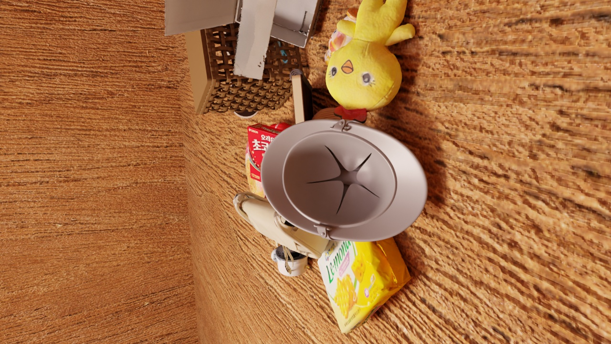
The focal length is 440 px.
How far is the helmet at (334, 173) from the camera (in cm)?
71.2
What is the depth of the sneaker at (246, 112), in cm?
126.6
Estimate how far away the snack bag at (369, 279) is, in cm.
79.0
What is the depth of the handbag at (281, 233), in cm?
85.6
